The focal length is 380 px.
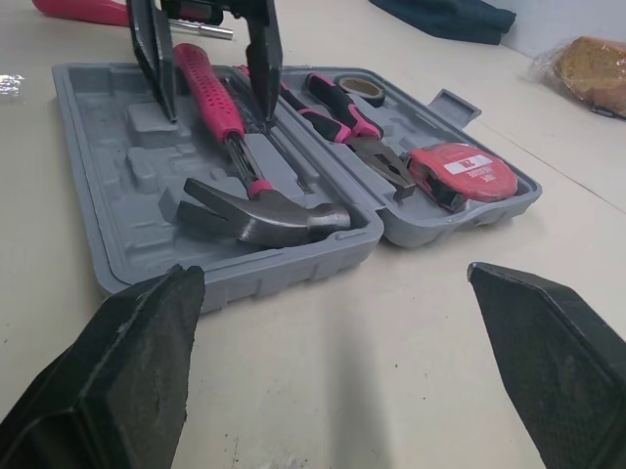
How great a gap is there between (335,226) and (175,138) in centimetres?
10.6

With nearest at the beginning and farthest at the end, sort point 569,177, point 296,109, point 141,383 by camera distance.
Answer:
1. point 141,383
2. point 296,109
3. point 569,177

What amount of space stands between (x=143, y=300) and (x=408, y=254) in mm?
155

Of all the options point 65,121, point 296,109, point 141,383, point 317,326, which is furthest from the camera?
point 296,109

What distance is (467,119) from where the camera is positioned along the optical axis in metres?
0.291

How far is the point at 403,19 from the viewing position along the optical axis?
0.721 m

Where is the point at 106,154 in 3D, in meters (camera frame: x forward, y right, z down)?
(0.185, -0.102, -0.039)

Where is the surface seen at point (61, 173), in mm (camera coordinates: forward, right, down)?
(191, -127, -31)

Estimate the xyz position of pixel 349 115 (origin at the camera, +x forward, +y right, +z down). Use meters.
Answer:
(0.271, 0.024, -0.084)

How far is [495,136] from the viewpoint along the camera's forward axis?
0.365m

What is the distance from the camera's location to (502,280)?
0.087 meters

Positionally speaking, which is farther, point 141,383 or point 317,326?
point 317,326

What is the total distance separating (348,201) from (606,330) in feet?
0.453

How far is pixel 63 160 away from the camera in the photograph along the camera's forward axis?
19.9 centimetres

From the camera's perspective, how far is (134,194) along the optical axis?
175 millimetres

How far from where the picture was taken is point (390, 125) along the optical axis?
285 millimetres

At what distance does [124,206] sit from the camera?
16.9cm

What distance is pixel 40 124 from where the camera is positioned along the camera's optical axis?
218mm

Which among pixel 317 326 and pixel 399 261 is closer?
pixel 317 326

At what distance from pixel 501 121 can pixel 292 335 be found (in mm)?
360

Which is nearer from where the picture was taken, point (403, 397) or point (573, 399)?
point (573, 399)

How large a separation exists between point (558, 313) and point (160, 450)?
0.073 meters

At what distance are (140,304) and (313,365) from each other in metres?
0.085
